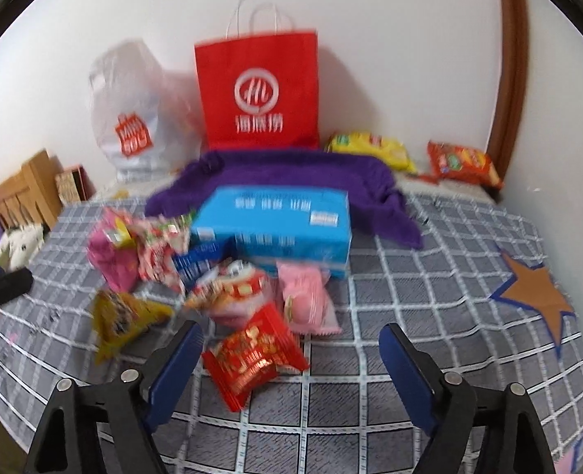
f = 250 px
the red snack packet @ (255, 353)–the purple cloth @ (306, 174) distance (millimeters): 353
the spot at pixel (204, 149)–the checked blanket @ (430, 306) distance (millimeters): 520
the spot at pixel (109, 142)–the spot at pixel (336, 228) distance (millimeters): 554
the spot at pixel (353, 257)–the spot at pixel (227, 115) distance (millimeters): 370
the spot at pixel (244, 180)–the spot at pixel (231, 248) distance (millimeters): 237
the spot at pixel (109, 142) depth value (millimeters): 445
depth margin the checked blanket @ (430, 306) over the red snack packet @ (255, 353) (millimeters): 67
